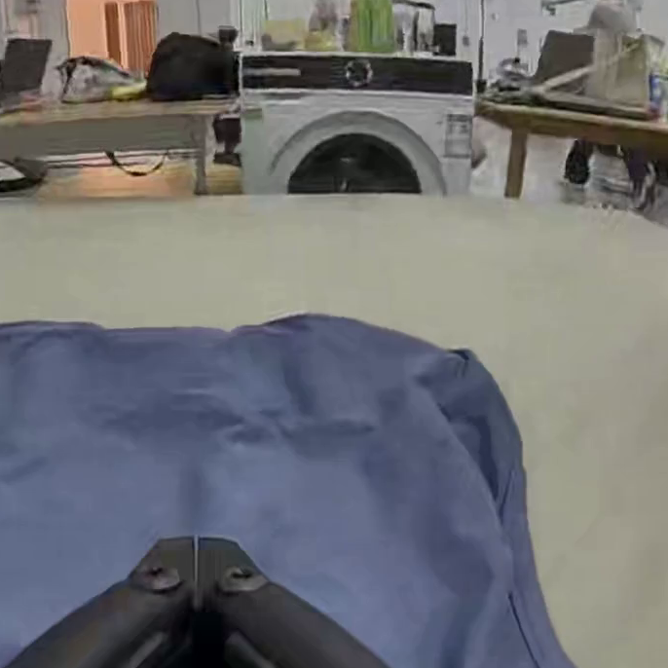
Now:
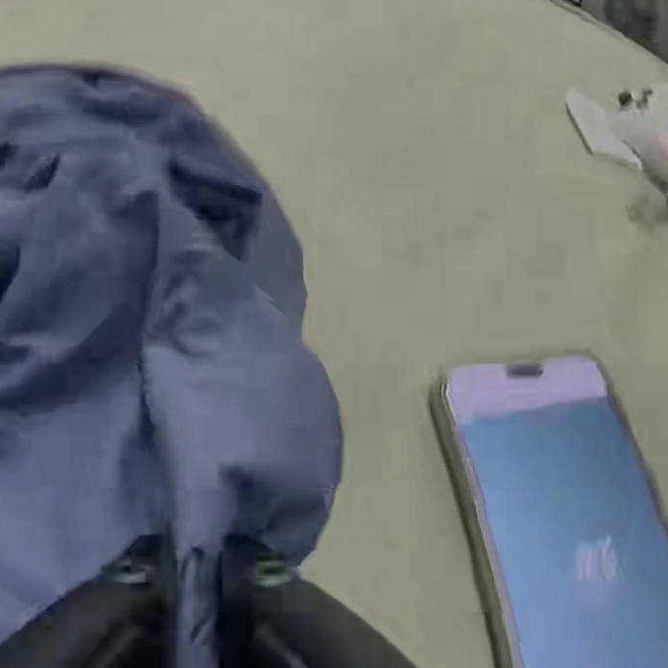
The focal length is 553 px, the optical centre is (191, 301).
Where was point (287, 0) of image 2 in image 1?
[493, 279]
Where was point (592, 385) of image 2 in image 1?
out of view
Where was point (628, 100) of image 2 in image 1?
out of view
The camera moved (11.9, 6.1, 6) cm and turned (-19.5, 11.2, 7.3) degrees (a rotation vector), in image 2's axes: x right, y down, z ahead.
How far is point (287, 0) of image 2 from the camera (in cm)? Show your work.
Match in image 1: (493, 279)
Lens distortion: too large to triangulate
Depth by eye ≈ 56.1 cm
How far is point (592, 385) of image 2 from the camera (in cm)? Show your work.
Match in image 1: out of view, so can't triangulate
Depth by eye ≈ 16.8 cm
